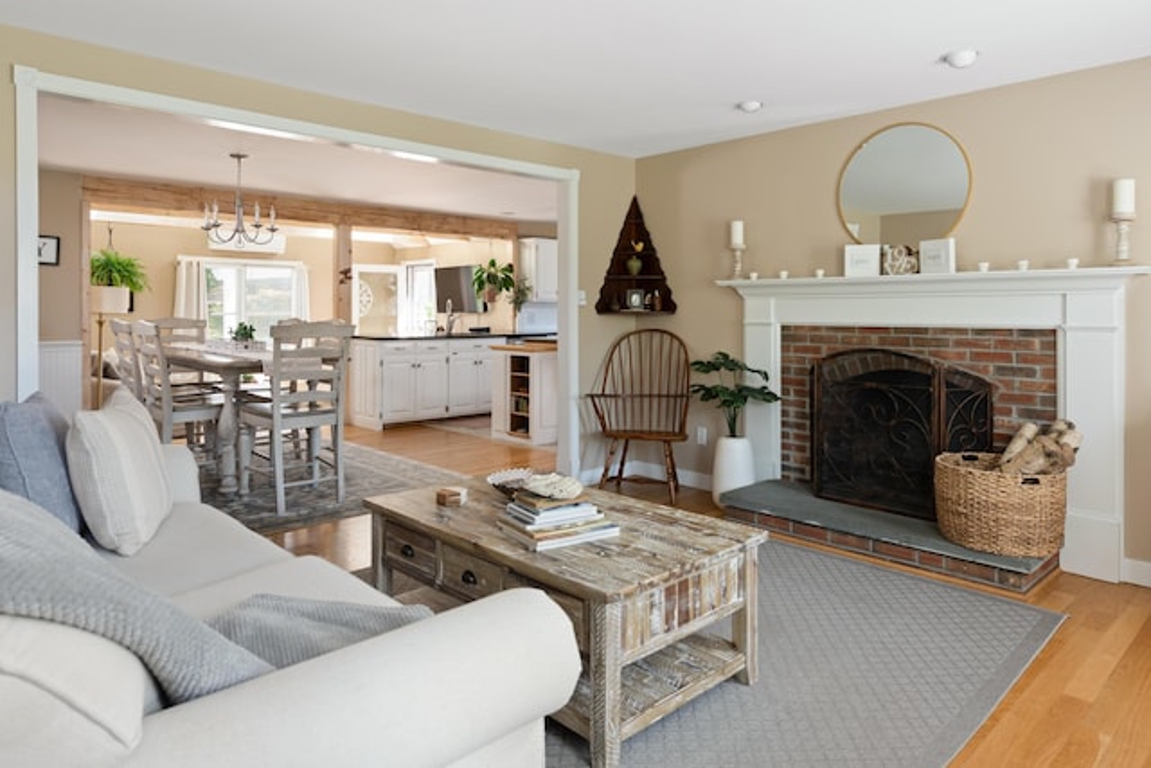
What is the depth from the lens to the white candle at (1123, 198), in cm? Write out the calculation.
Edge pixels: (1123, 178), (1123, 218)
Physical size across the view: about 17.2 cm
Size in the image = 218 - 178 = 40 px
Focal length: about 770 px
Depth = focal length * physical size / size in the image = 770 * 17.2 / 40 = 331.1 cm
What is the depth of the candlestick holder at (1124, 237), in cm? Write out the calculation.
Edge pixels: (1122, 216), (1124, 264)
Physical size across the view: about 20.9 cm
Size in the image = sqrt((1124 - 1122)^2 + (264 - 216)^2) = 48 px
Depth = focal length * physical size / size in the image = 770 * 20.9 / 48 = 335.3 cm
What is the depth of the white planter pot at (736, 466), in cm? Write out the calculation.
Edge pixels: (720, 437), (718, 503)
Physical size across the view: about 39.3 cm
Size in the image = sqrt((720 - 718)^2 + (503 - 437)^2) = 66 px
Depth = focal length * physical size / size in the image = 770 * 39.3 / 66 = 458.5 cm
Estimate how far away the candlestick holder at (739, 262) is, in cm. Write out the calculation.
Edge pixels: (738, 247), (738, 278)
Physical size across the view: about 19.7 cm
Size in the image = 278 - 247 = 31 px
Depth = focal length * physical size / size in the image = 770 * 19.7 / 31 = 489.3 cm
